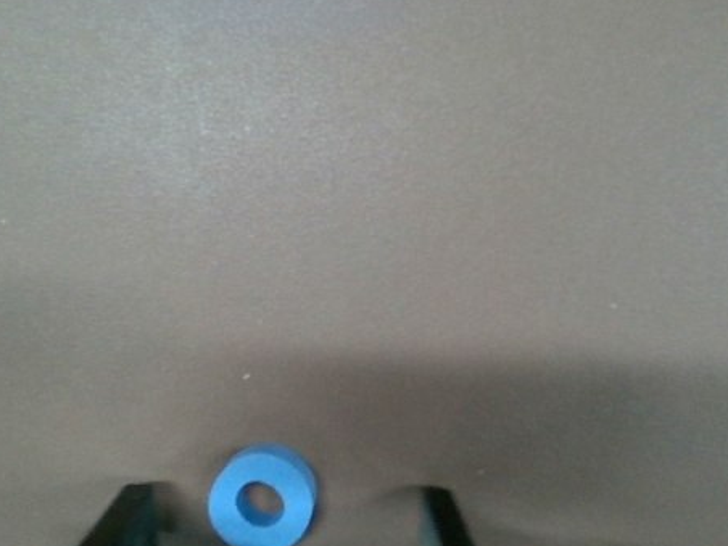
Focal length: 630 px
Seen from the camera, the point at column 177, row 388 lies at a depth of 15 cm.
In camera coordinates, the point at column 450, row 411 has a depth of 15 cm.
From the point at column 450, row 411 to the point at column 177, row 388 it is 7 cm.
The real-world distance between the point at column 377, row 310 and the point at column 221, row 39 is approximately 8 cm.
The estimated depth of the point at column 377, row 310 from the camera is 15 cm.
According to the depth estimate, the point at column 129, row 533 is 13 cm from the camera.
